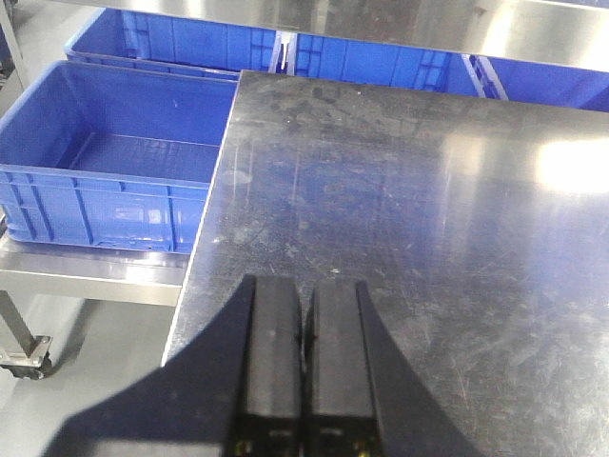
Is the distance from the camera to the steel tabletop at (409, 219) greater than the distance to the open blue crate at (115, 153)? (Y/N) N
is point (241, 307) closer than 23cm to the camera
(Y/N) Y
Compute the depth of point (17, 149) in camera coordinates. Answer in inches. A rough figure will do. 32in
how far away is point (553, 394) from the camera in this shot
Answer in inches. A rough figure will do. 11in
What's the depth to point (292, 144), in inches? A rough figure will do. 16in
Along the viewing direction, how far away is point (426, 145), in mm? 432mm
